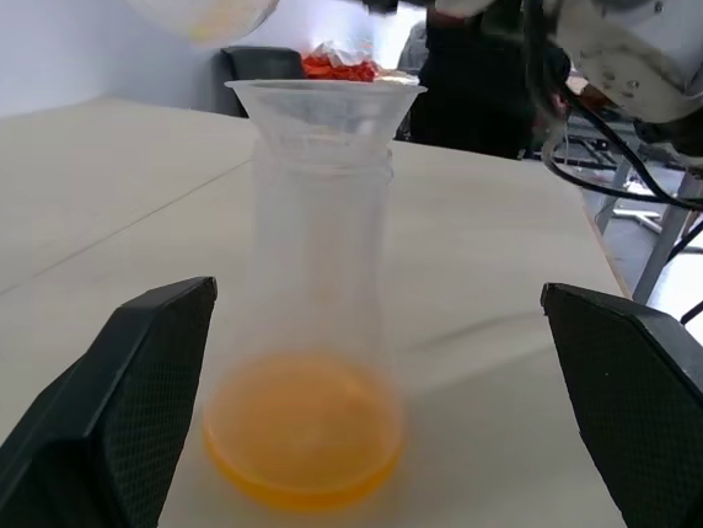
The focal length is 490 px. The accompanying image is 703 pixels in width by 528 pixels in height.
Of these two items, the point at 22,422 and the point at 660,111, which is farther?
the point at 660,111

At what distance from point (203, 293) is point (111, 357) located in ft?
0.105

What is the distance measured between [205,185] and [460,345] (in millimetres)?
344

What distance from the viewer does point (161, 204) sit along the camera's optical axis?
0.455 meters

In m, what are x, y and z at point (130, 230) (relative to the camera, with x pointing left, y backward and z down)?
(0.184, -0.400, -0.028)

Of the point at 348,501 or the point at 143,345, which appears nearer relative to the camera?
the point at 143,345

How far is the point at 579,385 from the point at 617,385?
0.50 inches

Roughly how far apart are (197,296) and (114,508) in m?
0.040

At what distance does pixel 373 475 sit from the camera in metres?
0.194

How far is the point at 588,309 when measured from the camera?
85 mm

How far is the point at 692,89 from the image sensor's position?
232 mm

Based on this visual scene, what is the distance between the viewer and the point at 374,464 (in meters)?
0.197

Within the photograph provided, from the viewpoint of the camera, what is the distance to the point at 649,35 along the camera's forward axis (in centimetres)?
21.3

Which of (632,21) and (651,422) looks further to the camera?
(632,21)

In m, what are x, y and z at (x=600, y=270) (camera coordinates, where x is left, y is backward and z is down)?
(-0.220, -0.429, 0.006)

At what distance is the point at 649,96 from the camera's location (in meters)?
0.242

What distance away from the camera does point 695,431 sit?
60mm

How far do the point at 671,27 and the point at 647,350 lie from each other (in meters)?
0.211

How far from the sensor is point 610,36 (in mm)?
218

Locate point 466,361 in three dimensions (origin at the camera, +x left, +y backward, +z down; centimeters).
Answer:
(-6.5, -27.7, 5.6)

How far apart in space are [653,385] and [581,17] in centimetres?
20.2
